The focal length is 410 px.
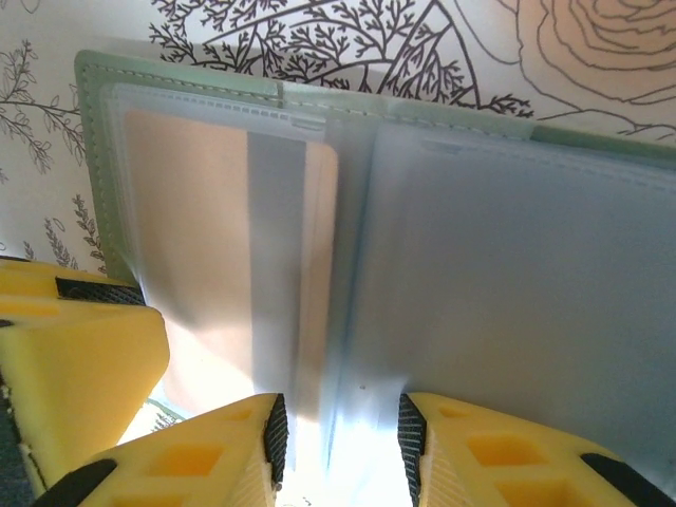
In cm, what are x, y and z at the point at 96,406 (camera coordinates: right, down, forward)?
(-4.5, 2.8, 7.5)

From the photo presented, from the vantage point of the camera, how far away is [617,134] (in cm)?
6.2

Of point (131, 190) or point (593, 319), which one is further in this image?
point (131, 190)

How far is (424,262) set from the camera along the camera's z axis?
0.251 ft

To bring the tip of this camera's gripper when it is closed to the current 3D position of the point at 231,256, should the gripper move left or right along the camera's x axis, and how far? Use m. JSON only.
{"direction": "left", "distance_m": 0.027}

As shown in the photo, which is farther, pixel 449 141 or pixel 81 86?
pixel 81 86

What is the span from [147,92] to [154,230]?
3.4cm

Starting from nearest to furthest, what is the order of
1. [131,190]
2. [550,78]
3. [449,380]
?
[550,78] → [449,380] → [131,190]

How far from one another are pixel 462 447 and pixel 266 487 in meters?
0.037

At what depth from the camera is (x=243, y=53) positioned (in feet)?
0.270

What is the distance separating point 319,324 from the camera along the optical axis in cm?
9.2

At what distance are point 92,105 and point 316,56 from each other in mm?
63

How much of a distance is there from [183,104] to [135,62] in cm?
1.6

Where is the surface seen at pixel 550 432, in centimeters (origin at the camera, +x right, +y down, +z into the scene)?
(3.5, 3.0, 6.9)

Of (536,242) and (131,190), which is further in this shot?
(131,190)

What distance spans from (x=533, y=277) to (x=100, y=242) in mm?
114

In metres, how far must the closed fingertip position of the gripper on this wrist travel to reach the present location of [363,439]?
0.012

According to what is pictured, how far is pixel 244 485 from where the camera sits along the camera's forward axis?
0.060 meters

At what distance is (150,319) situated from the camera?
9.2 centimetres

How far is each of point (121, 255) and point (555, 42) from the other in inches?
4.50

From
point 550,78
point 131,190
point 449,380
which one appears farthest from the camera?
point 131,190

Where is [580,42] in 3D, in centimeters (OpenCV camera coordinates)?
(3.5, -3.1, 6.0)

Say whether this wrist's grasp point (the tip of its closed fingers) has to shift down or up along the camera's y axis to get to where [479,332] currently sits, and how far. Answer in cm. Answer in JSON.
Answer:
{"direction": "up", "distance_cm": 2.1}

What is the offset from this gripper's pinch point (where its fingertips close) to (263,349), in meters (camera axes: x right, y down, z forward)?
(-0.020, -0.012, 0.009)

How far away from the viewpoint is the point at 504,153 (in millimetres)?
66

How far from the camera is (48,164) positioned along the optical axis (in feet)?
0.388

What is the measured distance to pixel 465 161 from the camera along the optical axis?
0.068 meters
